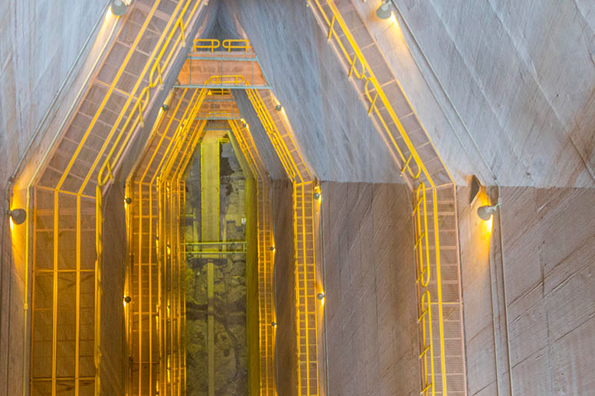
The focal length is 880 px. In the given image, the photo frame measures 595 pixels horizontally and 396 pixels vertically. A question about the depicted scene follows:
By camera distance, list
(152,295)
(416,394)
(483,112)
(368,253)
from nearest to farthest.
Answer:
1. (483,112)
2. (416,394)
3. (368,253)
4. (152,295)

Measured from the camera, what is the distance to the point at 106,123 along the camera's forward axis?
13.2m

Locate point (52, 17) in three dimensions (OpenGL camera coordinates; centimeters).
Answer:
(-273, 202, -965)

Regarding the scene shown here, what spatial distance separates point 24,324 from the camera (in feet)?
40.6

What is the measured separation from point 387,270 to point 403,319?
3.49ft

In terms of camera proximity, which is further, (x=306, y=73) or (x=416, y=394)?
(x=306, y=73)

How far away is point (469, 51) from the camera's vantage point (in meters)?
9.42

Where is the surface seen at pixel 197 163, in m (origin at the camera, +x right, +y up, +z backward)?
(-3.53, 1.20, -30.73)

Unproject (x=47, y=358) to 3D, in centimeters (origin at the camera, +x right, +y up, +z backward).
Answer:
(-372, -240, -1277)

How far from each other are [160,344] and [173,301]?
3404 mm

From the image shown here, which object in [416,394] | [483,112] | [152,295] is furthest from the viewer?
[152,295]

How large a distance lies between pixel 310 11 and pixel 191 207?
18.5m

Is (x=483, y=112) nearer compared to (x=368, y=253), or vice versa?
(x=483, y=112)

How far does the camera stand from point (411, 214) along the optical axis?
474 inches

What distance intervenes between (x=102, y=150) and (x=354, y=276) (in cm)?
510

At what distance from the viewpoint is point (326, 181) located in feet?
60.4

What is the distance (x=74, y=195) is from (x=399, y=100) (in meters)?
5.14

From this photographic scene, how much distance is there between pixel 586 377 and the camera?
8139 mm

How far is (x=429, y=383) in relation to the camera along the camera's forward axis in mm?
11073

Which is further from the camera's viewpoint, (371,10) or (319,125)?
(319,125)

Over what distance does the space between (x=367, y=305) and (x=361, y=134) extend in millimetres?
2925

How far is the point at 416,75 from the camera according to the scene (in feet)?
37.0

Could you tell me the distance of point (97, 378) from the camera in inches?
515
